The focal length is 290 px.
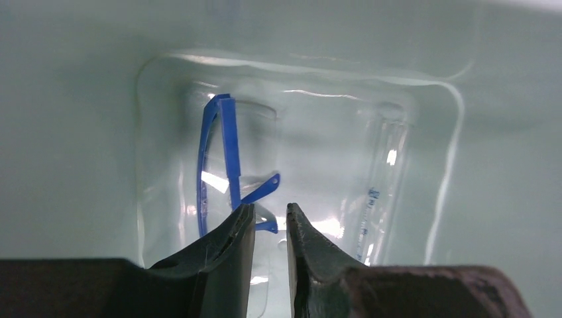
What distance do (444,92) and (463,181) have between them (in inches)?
2.05

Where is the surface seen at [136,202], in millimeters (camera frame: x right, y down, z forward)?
(-85, 23, 161)

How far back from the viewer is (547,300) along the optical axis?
0.12m

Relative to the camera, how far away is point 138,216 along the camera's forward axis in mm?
166

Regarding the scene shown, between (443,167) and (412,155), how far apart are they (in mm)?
25

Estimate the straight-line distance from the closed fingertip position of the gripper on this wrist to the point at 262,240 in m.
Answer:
0.07

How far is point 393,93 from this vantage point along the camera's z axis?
7.10 inches

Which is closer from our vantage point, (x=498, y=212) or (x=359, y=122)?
(x=498, y=212)

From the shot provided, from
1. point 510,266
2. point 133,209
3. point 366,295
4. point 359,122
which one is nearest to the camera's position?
point 366,295

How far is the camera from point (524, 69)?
11.0cm

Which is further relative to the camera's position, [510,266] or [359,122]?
[359,122]

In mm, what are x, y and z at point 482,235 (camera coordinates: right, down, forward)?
(103, 38, 146)

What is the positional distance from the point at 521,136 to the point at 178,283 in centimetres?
15.3

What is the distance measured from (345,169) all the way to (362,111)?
0.137 feet

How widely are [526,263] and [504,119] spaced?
0.07m

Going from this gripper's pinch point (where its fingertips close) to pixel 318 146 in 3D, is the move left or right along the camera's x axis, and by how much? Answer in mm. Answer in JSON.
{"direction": "right", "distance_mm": 31}

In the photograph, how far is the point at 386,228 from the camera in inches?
8.48

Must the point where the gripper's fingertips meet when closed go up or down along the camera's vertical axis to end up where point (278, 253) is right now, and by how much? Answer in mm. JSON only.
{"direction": "down", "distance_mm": 45}

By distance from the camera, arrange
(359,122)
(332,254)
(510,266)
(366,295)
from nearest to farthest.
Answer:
(366,295) < (332,254) < (510,266) < (359,122)

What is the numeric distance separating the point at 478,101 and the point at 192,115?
0.17 metres

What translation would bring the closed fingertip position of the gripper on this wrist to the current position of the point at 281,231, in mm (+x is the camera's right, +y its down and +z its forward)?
(5, 27, 64)

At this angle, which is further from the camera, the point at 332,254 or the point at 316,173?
the point at 316,173

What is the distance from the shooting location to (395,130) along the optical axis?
0.652 feet

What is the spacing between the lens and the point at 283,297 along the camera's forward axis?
0.23 metres

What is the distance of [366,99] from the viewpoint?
0.19 m

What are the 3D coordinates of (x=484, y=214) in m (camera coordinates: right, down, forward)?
(0.103, 0.028, 0.146)

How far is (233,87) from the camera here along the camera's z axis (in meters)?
0.18
